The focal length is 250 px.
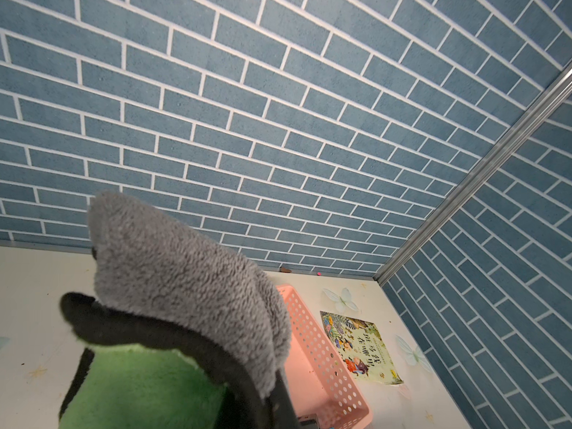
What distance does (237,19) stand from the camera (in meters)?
0.370

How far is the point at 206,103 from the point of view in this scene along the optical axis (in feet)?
1.384

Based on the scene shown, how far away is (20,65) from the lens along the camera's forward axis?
0.300 metres

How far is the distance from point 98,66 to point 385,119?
54.1cm

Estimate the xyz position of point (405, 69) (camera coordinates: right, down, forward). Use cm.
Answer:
(22.6, -26.1, 52.4)

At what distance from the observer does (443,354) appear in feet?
2.496

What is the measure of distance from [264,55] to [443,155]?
0.529 metres

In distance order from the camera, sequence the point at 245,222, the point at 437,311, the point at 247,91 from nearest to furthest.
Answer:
the point at 247,91
the point at 245,222
the point at 437,311

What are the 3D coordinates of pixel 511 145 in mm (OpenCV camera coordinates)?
(558, -160, 705)

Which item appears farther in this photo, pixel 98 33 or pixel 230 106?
pixel 230 106

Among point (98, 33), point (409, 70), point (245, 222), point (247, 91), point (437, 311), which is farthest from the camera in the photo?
point (437, 311)

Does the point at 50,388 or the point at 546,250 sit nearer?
the point at 50,388

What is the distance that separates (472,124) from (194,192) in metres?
0.674

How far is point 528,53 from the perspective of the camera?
58.7 cm

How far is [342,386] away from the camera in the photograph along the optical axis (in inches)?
19.29

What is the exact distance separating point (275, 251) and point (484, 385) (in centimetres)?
62.2

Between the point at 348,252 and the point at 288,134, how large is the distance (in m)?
0.459

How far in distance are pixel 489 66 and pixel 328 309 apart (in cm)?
63.5

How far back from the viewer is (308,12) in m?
0.405

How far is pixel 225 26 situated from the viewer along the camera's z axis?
1.209 ft

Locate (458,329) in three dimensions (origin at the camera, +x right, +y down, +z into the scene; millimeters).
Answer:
(480, 305, 743)

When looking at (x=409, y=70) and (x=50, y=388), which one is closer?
(x=50, y=388)

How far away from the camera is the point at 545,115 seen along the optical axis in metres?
0.670
